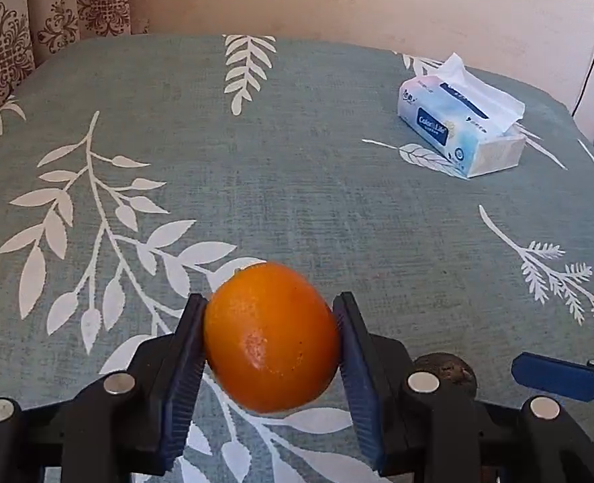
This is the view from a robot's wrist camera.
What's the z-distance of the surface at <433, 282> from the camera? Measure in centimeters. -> 28.5
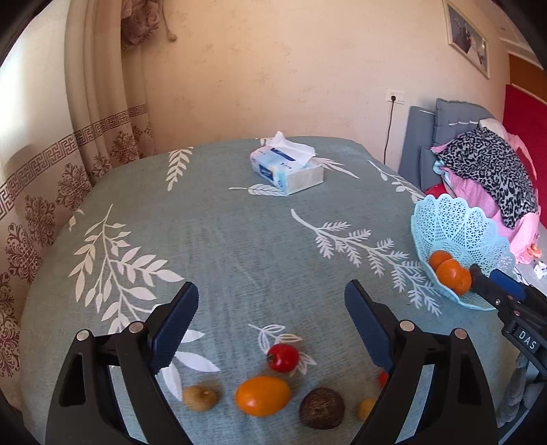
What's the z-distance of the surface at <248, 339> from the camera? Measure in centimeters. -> 18.8
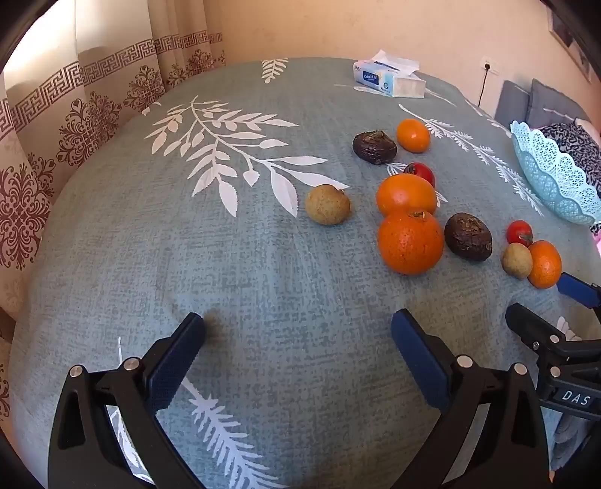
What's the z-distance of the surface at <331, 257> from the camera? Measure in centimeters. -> 13.5
